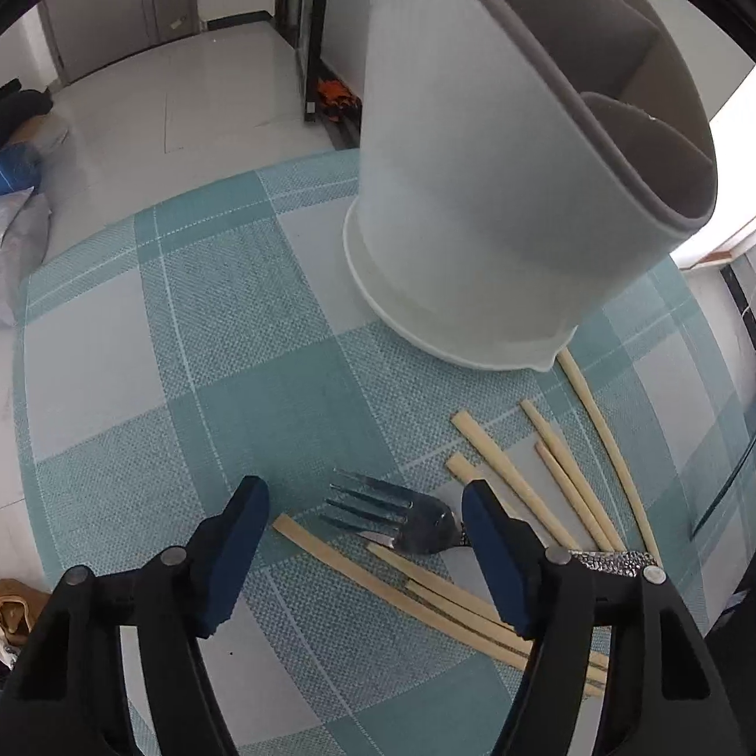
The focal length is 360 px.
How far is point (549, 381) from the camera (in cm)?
14.7
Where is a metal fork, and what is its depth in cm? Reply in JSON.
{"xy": [419, 523], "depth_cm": 12.2}
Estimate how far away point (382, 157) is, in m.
0.079
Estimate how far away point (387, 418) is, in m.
0.133
